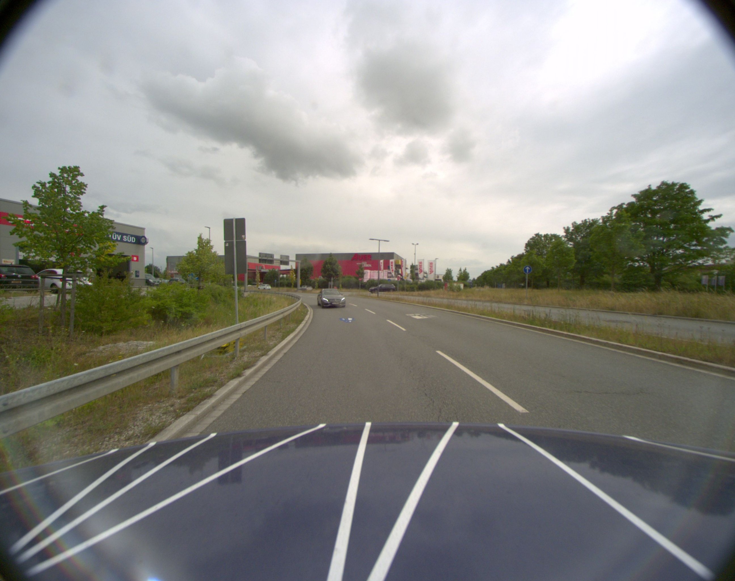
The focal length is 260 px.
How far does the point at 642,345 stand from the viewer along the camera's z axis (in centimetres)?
613

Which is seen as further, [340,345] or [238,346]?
[340,345]

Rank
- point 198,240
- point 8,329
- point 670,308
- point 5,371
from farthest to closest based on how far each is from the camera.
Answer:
point 198,240 > point 670,308 > point 8,329 > point 5,371

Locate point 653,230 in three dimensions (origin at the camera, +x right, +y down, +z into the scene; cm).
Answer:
(2688, -597, 2441)

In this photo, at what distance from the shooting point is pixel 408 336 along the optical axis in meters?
8.61

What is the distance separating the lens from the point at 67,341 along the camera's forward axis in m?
7.71

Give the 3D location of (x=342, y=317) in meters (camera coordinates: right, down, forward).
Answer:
(-1.47, 1.34, 14.23)

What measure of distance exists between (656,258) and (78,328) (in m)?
39.8

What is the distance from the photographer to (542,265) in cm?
4482

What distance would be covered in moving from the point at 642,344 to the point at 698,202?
33.1m

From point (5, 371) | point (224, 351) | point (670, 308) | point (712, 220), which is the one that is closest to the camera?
point (224, 351)

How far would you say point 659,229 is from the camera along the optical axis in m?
26.0

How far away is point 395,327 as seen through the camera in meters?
10.6

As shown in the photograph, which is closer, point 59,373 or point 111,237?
point 59,373

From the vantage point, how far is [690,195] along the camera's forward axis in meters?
24.4

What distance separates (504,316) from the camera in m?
11.1

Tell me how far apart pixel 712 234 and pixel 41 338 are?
142ft

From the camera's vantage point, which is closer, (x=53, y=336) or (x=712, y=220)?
(x=53, y=336)

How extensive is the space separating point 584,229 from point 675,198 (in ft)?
55.3

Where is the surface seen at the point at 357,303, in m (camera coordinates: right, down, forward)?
(-1.05, 0.94, 24.02)

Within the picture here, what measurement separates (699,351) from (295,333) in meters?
9.89

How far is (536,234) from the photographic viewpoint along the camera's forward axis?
2236 inches

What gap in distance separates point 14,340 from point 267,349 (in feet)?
23.6
